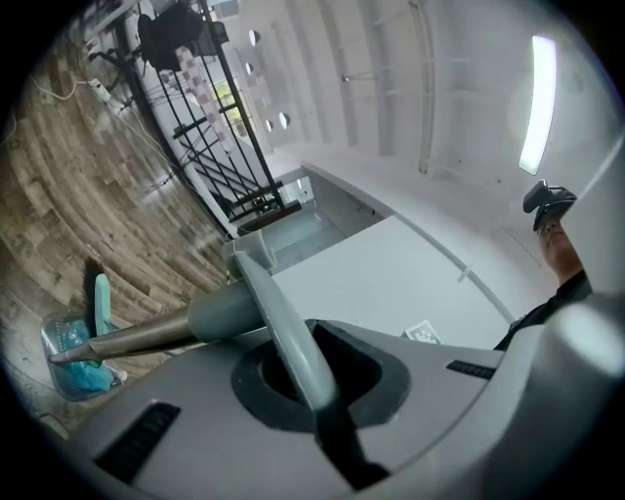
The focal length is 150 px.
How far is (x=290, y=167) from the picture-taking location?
13.953 feet

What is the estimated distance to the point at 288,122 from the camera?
12.951 feet

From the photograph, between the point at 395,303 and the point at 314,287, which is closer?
the point at 395,303

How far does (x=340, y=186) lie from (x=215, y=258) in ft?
7.988

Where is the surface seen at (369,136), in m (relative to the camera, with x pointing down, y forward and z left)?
(-2.667, 2.899, -1.298)

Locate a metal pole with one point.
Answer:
[137,338]

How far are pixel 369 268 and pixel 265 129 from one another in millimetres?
6917

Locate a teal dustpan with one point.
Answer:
(77, 344)

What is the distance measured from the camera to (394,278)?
3.945 ft

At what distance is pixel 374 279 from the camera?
4.085 feet

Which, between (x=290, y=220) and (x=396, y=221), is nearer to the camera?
(x=396, y=221)

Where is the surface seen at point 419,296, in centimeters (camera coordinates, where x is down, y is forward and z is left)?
(39.8, 104.0, -86.1)

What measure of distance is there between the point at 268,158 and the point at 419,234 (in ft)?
18.250

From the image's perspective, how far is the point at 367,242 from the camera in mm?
1535

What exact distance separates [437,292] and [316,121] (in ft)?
18.160

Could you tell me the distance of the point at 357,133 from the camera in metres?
3.144

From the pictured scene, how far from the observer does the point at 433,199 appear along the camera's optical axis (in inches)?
66.76

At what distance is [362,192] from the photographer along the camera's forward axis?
2.174 metres

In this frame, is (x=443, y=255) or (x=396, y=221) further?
(x=396, y=221)

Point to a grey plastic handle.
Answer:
[279, 312]
